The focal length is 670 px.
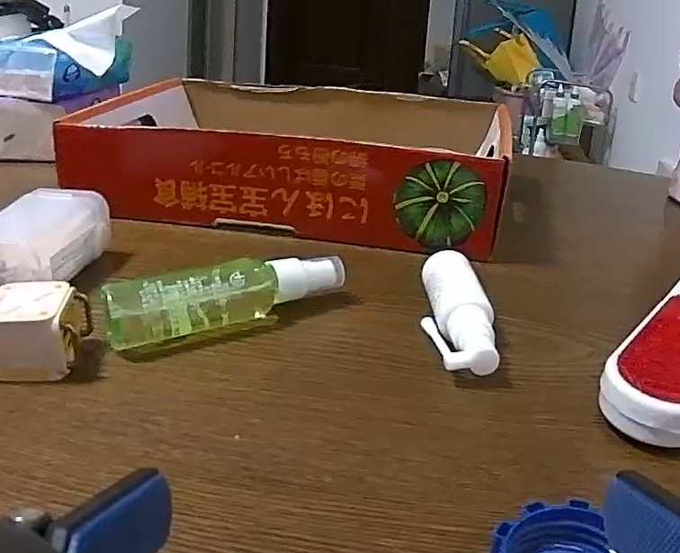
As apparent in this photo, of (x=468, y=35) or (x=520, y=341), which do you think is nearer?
(x=520, y=341)

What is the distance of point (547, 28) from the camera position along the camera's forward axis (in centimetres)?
247.6

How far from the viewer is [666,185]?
66.1cm

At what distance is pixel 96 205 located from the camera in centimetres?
39.2

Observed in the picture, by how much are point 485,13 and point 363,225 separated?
275.7cm

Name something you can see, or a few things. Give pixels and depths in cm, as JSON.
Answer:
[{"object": "green spray bottle", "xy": [210, 299], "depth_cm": 31.9}, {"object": "cream plug adapter", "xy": [30, 330], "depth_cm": 27.4}, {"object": "frosted plastic container", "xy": [34, 245], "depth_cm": 34.2}, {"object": "small white nozzle bottle", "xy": [461, 321], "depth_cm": 31.3}, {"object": "red cardboard box", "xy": [281, 200], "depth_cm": 44.1}, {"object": "red-faced lint brush", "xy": [677, 358], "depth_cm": 27.3}]

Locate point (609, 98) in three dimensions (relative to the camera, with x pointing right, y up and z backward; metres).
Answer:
(0.839, 0.573, -1.947)

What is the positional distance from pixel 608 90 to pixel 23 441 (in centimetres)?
222.5

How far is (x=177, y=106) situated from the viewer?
2.083 ft

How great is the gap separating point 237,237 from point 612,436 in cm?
27.7

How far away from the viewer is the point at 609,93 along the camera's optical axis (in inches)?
76.54

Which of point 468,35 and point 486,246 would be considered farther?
point 468,35

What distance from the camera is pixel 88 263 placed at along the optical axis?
0.389 meters

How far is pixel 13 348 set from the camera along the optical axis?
276 millimetres

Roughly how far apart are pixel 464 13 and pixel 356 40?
185.8 centimetres

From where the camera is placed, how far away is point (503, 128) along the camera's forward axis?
1.668 ft

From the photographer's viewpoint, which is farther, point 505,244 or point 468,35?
point 468,35

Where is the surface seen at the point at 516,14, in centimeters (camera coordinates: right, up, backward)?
(70.1, 107.5, -252.2)
